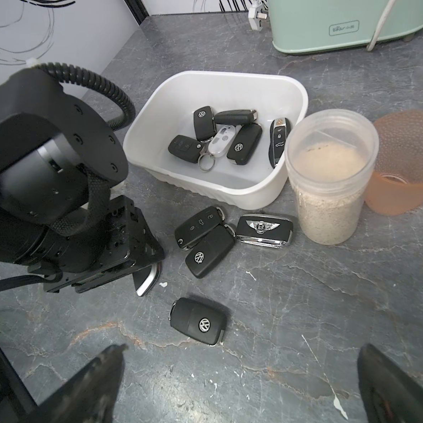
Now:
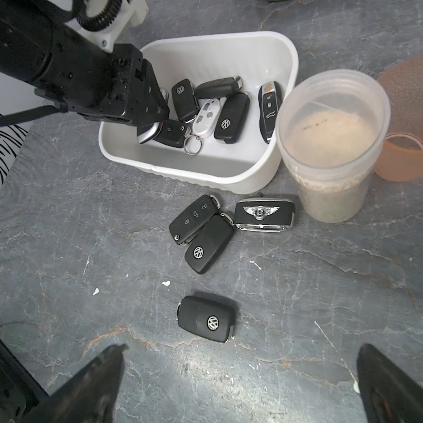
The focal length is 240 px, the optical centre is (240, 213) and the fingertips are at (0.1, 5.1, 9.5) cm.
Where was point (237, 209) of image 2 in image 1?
[240, 222]
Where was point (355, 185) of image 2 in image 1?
[348, 205]
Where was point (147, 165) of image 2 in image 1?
[163, 170]
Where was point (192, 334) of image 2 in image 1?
[182, 335]
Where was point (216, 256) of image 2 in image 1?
[215, 263]
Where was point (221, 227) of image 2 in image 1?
[223, 236]
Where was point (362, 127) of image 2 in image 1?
[356, 155]
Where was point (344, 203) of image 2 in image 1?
[337, 222]
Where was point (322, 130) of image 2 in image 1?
[323, 154]
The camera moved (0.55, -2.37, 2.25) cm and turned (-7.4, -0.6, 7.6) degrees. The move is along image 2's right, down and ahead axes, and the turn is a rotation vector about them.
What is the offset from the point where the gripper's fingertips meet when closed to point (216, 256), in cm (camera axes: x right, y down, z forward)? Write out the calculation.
Match in image 1: (215, 263)
Lens distortion: small
Corrected for the turn = (215, 263) rotated by (7.4, 0.6, -7.6) degrees = (223, 234)
Shift in y = 234 − 256 = -22 px
Pixels from centre = 234 − 213 = 21 px
Depth = (focal length × move down − pixels from centre × move ahead) / shift = (240 × (-2.37) − 21 × 2.25) / (-22) = (-568.8 − 47.25) / (-22) = -616.05 / (-22) = 28.0 cm
Right of the camera ≈ -2.9 cm
Down from the camera ≈ 4.7 cm
From the fingertips = (right, down, depth) − fingertips = (-2.9, 4.7, 28.0) − (0.1, 5.1, 9.5) = (-3.0, -0.4, 18.5) cm
Between the fingers? no
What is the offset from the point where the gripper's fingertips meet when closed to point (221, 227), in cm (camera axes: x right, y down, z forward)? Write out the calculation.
Match in image 1: (223, 236)
Lens distortion: small
Corrected for the turn = (223, 236) rotated by (7.4, 0.6, -7.6) degrees = (227, 207)
Shift in y = 207 − 227 = -20 px
Pixels from centre = 207 − 213 = -6 px
Depth = (focal length × move down − pixels from centre × move ahead) / shift = (240 × (-2.37) − (-6) × 2.25) / (-20) = (-568.8 − (-13.5)) / (-20) = -555.3 / (-20) = 27.8 cm
Right of the camera ≈ -2.3 cm
Down from the camera ≈ 1.5 cm
From the fingertips = (right, down, depth) − fingertips = (-2.3, 1.5, 27.8) − (0.1, 5.1, 9.5) = (-2.4, -3.6, 18.3) cm
Between the fingers? no
